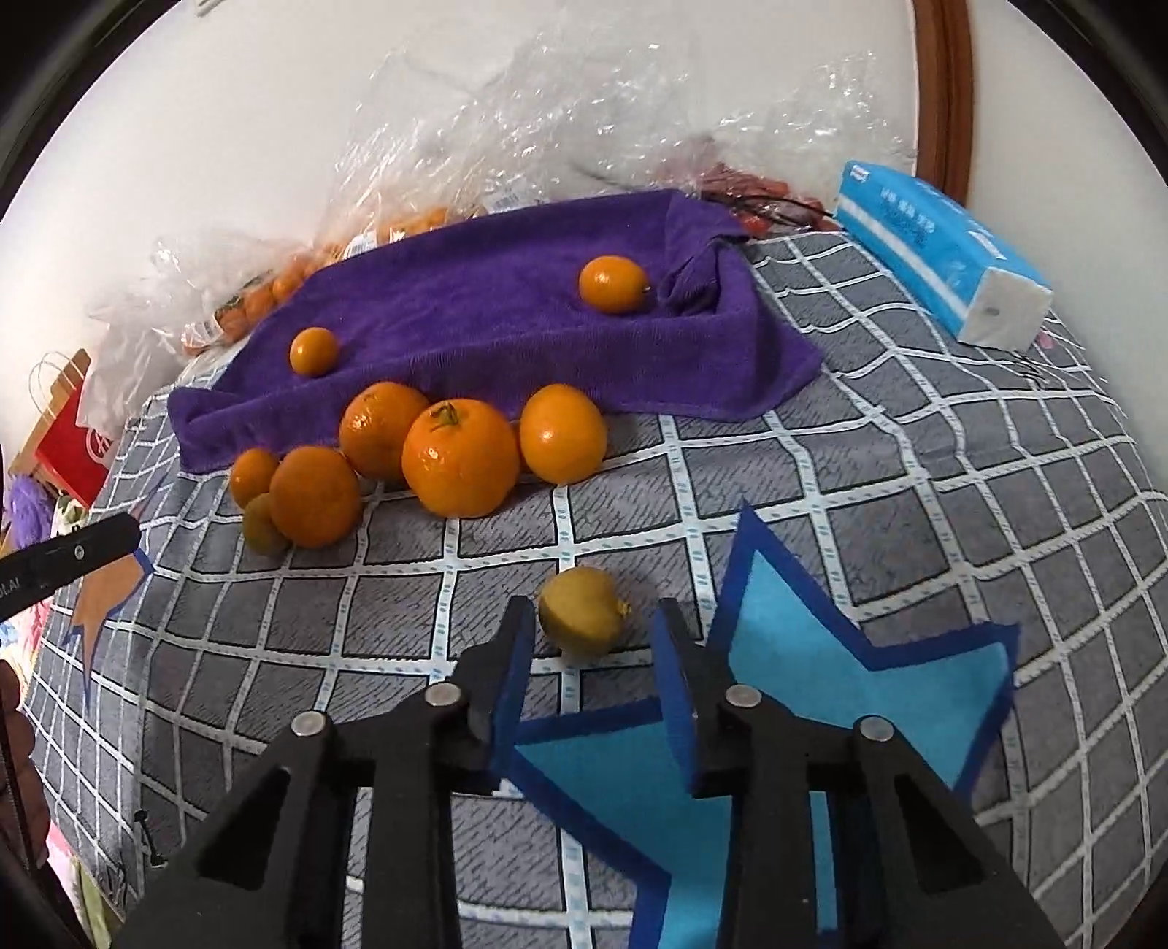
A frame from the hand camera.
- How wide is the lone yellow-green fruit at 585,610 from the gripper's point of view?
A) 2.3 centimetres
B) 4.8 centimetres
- A
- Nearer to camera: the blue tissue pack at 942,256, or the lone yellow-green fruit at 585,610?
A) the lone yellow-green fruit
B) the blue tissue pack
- A
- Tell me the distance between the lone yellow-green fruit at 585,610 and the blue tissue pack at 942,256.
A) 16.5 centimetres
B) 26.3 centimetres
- B
